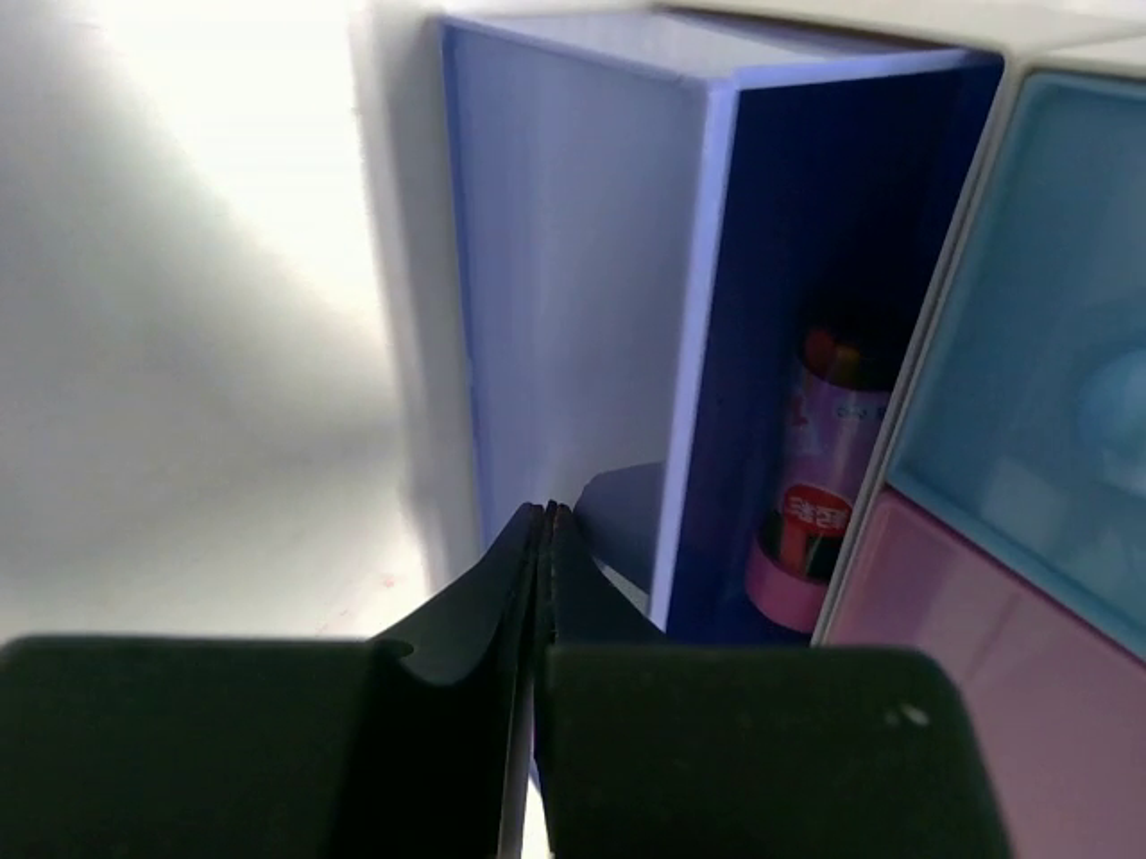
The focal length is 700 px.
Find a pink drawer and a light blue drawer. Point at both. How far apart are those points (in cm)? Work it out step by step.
Pink drawer: pixel (1057, 698), depth ~ 11.7 cm
Light blue drawer: pixel (1021, 448), depth ~ 10.8 cm
Gap across the image ~ 4.4 cm
Depth gap = 11.7 - 10.8 = 0.9 cm
Distance = sqrt(gap across the image**2 + depth gap**2) = sqrt(4.4**2 + 0.9**2) = 4.5 cm
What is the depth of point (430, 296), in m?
0.156
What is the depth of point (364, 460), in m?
0.170
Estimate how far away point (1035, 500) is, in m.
0.109
